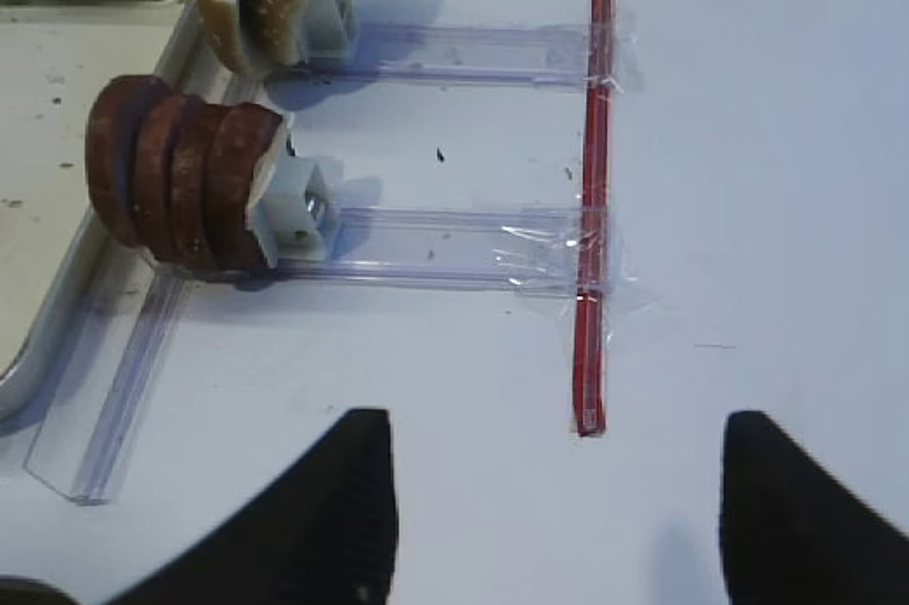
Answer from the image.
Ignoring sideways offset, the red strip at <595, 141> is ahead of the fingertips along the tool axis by 0.27 m.
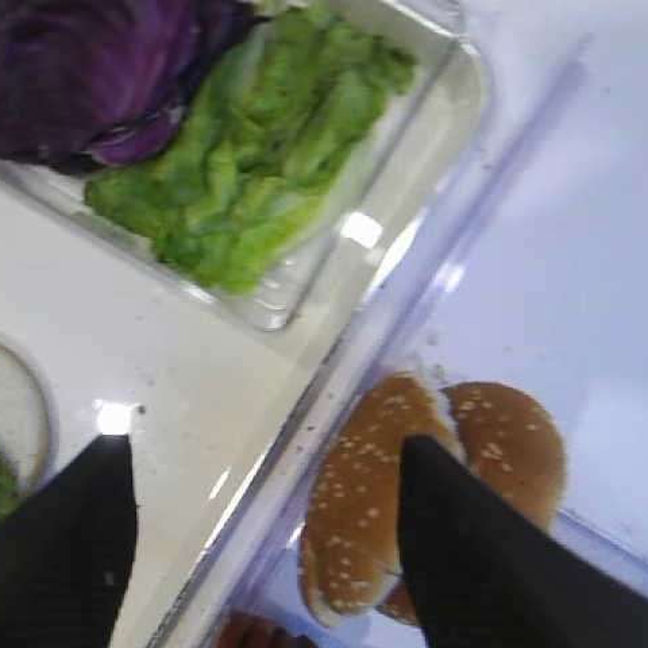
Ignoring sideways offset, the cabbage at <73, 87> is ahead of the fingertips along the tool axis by 0.17 m.
